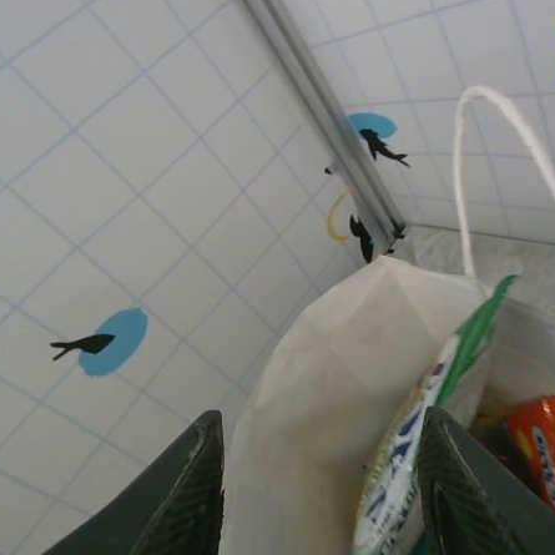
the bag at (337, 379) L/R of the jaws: right
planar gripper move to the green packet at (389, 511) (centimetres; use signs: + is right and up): 3, -10
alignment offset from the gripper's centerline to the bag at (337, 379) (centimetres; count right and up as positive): 1, -12
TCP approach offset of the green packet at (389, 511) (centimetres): 5
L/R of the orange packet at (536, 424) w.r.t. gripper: right
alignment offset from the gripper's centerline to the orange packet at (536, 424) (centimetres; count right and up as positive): 11, -12
